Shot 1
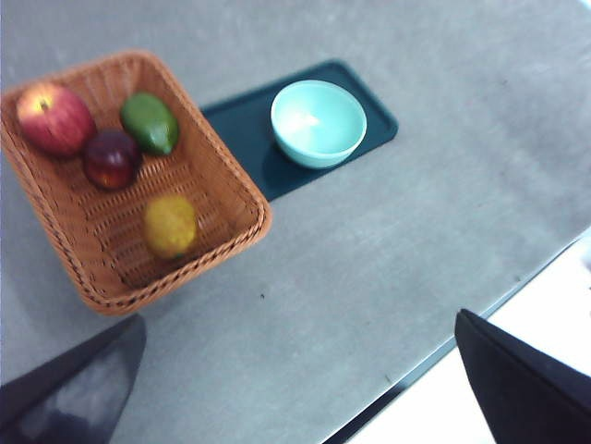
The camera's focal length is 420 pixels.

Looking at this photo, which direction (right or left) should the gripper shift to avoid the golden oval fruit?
right

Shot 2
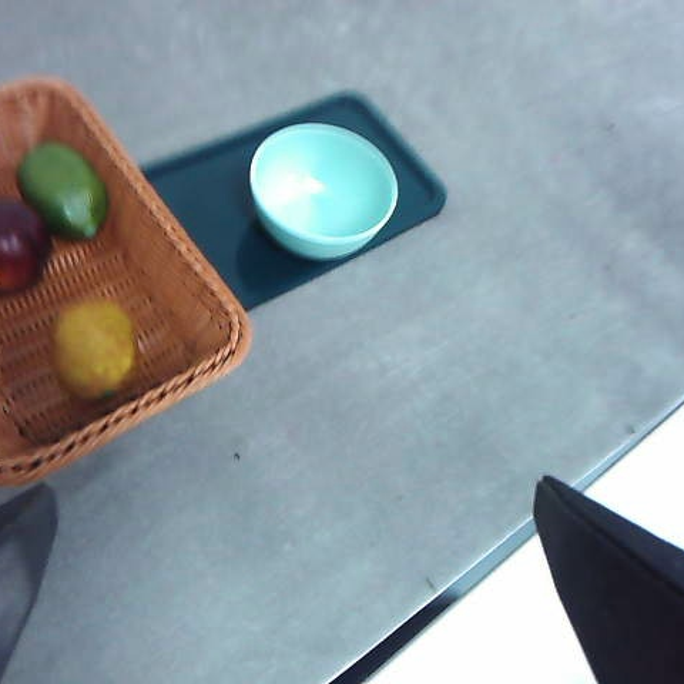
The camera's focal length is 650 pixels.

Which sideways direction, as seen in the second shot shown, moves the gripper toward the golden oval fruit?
left

